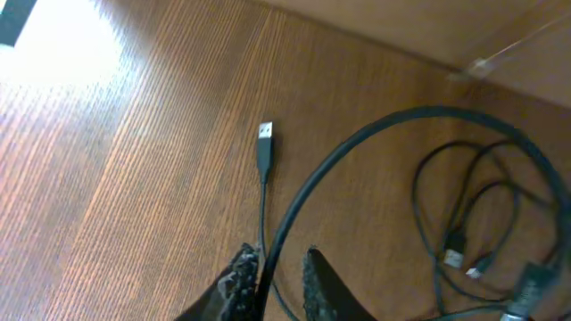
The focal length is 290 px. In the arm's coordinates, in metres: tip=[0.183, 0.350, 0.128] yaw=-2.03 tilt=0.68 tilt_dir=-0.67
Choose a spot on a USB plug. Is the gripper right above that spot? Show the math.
USB plug: at (266, 135)
Going straight down, the gripper lands at: (254, 238)
Offset right in the image ≈ 0.006 m
Offset up in the image ≈ 0.083 m
Image right, in the arm's axes = (cos(yaw), sin(yaw)) = (cos(-2.03), sin(-2.03)) = (-0.443, -0.896)
Image up, in the arm's axes = (-sin(yaw), cos(yaw)) = (0.896, -0.443)
Move = offset right × image right + offset up × image up = 0.006 × (-0.443, -0.896) + 0.083 × (0.896, -0.443) = (0.072, -0.042) m
Goal = tip + move = (0.183, 0.350) + (0.072, -0.042) = (0.255, 0.308) m
Distance to move = √(0.072² + (-0.042)²) = 0.083 m
Lined up (within 0.02 m)? 0.083 ≥ 0.02, so no
